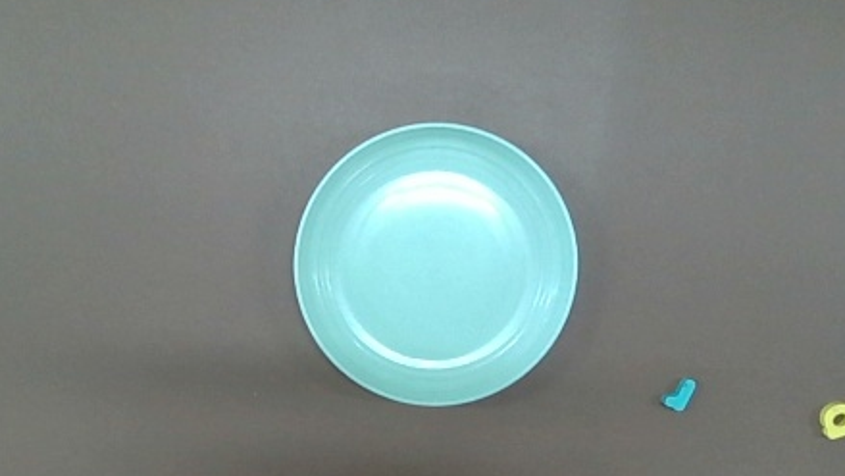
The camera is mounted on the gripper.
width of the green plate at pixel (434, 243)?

19.7cm.

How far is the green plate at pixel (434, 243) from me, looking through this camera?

53.7cm.

